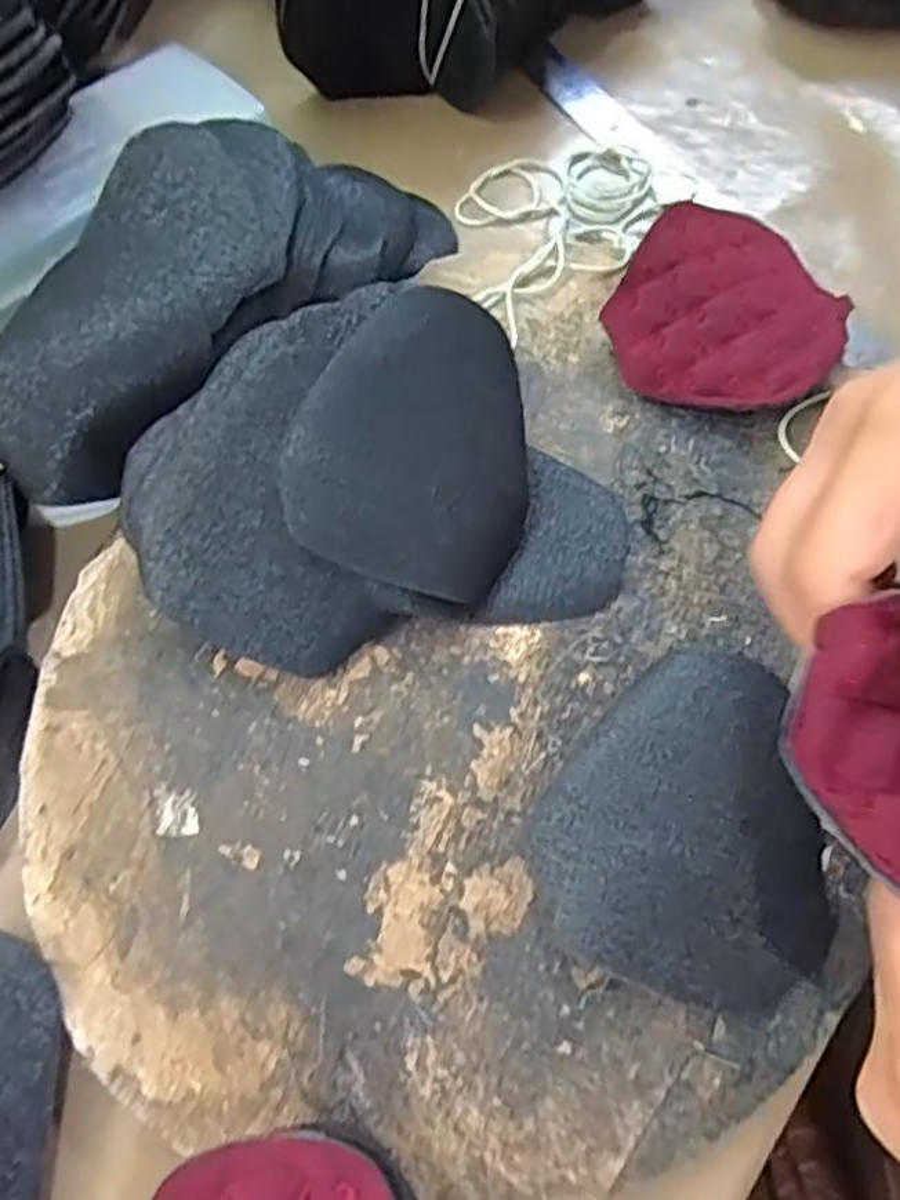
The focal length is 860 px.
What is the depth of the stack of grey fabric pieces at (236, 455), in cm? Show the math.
Edge pixels: (270, 322), (574, 620)
Real size: about 14.5 cm
Size in pixels = sqrt((574 - 270)^2 + (620 - 322)^2) = 426 px
Distance = focal length * real size / size in pixels = 860 * 14.5 / 426 = 29.3 cm
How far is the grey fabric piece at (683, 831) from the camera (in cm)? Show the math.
Edge pixels: (699, 645), (699, 1007)
Real size: about 11.0 cm
Size in pixels = 1007 - 645 = 362 px
Distance = focal length * real size / size in pixels = 860 * 11.0 / 362 = 26.1 cm
